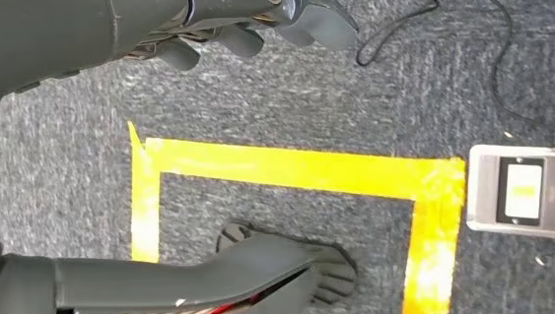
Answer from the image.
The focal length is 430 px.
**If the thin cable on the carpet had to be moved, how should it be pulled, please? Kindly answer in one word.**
Gently

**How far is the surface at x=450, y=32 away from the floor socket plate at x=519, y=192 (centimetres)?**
23.1 cm.

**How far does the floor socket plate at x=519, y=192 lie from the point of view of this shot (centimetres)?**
59.2 cm.

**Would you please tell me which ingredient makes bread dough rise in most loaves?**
Yeast

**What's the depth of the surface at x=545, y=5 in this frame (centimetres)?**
55.1 cm.

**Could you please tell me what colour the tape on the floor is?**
Bright yellow

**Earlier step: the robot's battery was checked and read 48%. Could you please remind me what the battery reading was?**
48%

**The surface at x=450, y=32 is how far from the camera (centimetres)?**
58.1 cm.

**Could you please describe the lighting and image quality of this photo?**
The scene is brightly lit, though the image looks a little soft.

